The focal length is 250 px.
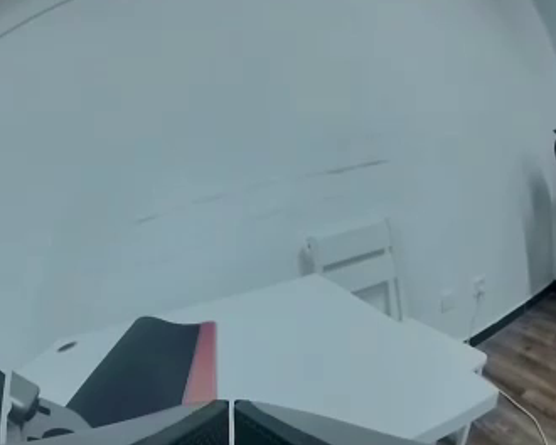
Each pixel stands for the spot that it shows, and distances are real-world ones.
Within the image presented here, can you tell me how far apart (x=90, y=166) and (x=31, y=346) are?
0.76 metres

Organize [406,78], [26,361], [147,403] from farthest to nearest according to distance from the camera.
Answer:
[406,78], [26,361], [147,403]

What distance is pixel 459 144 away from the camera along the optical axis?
1.14 meters

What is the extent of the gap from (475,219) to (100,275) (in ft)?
5.48

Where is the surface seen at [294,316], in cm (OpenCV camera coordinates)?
(3.5, 18.3, 48.2)

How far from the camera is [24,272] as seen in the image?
666 mm

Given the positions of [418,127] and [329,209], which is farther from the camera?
[418,127]

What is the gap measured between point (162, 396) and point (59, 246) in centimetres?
77.6

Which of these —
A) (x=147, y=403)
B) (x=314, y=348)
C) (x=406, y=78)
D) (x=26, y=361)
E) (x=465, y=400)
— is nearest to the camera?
(x=465, y=400)

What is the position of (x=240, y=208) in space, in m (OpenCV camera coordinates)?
(-0.129, -0.051, 0.878)

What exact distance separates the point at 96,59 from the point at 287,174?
2.762 ft

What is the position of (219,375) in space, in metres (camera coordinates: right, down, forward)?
(-0.080, 0.218, 0.316)

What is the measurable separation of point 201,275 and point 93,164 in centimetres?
55.2

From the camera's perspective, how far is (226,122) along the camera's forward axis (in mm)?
879

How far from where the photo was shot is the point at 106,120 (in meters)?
0.77

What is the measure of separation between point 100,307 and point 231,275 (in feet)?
1.63

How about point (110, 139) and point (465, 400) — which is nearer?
point (465, 400)

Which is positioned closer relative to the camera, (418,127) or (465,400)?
(465,400)

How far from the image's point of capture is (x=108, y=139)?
775mm

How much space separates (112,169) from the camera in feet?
2.54

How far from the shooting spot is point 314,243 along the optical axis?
878 mm

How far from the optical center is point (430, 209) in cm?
107.5

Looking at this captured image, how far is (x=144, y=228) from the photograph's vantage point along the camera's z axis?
0.79 metres
